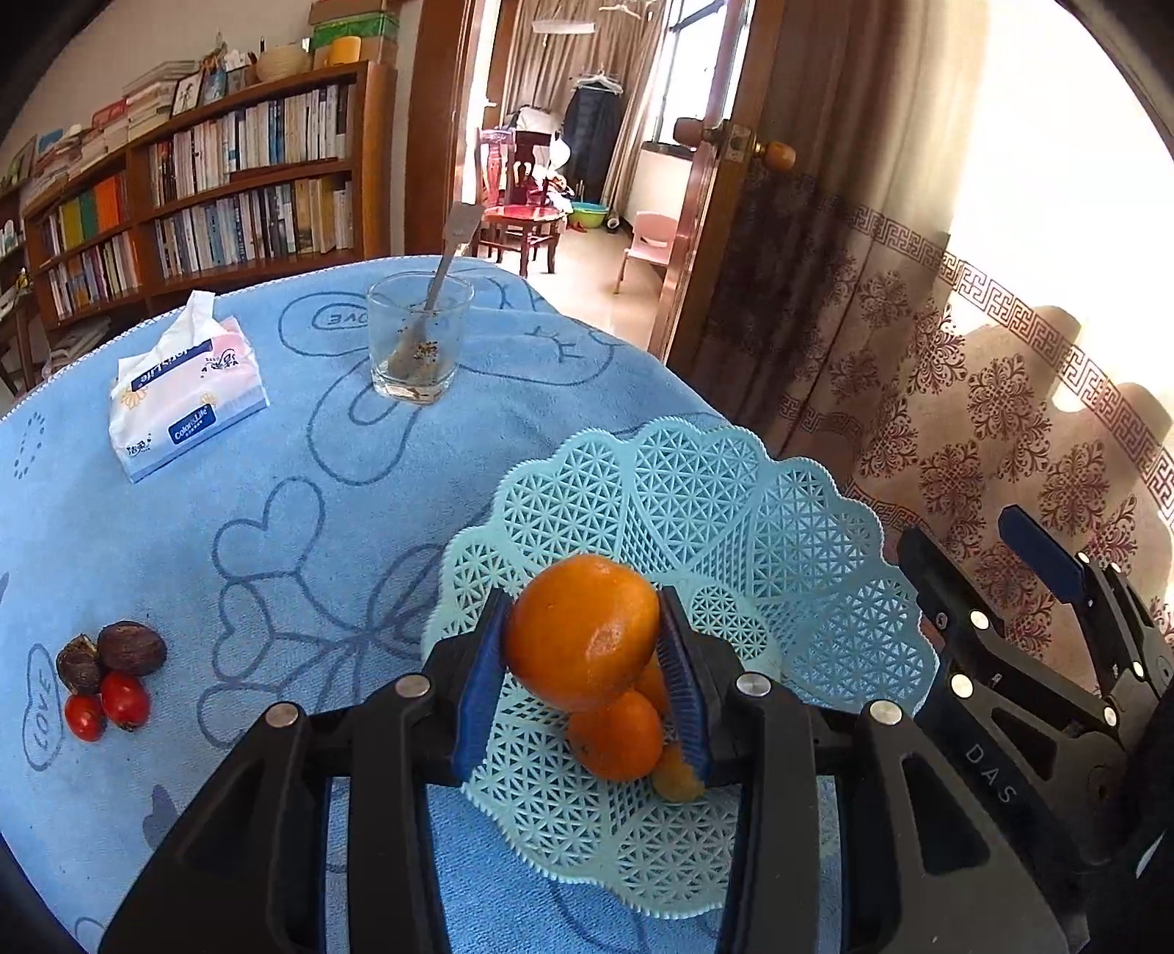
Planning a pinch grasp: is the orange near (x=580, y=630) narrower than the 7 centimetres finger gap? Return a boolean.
True
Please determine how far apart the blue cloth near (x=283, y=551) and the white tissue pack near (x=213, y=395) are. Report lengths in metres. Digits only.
0.133
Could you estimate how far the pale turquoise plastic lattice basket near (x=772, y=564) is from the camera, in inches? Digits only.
8.7
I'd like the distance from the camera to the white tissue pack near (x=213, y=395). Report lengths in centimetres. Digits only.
22.4
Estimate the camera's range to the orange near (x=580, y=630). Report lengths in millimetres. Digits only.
99
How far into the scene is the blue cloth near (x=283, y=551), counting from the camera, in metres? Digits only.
0.198
